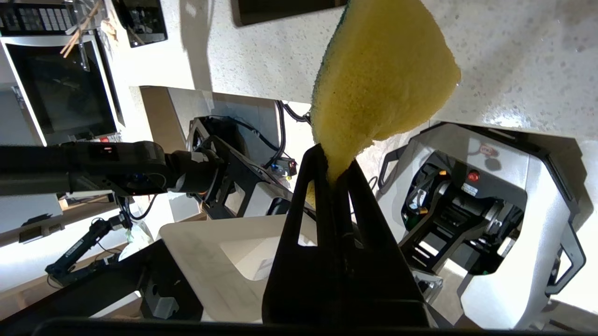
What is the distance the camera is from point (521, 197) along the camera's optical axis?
776mm

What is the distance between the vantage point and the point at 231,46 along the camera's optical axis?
466 millimetres

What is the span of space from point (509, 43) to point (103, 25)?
1161 millimetres

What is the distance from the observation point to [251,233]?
1.199 ft

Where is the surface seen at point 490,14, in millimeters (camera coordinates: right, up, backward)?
(132, 107, -206)

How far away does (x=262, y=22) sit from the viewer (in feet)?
1.31

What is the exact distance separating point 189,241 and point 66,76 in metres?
1.17

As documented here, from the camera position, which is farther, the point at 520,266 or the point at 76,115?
the point at 76,115

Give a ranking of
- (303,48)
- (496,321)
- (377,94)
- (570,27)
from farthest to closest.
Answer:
1. (496,321)
2. (303,48)
3. (570,27)
4. (377,94)

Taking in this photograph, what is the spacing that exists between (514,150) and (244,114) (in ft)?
5.64

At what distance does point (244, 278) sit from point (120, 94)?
1190 millimetres

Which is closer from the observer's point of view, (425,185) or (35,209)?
(425,185)

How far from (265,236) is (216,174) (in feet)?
0.94

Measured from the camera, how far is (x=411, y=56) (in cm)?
10.7

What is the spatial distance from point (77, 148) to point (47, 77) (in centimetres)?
88.0

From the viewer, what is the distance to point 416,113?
113 millimetres

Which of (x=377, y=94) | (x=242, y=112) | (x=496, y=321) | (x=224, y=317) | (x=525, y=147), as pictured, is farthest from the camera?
(x=242, y=112)

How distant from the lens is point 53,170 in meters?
0.44

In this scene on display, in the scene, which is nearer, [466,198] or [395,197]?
[466,198]

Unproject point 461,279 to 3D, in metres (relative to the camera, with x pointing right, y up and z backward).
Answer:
(0.547, -0.374, -1.011)

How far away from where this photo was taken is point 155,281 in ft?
0.85

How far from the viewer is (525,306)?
2.726ft

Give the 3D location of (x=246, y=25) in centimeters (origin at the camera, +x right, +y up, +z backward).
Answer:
(-7.5, 20.3, -42.5)
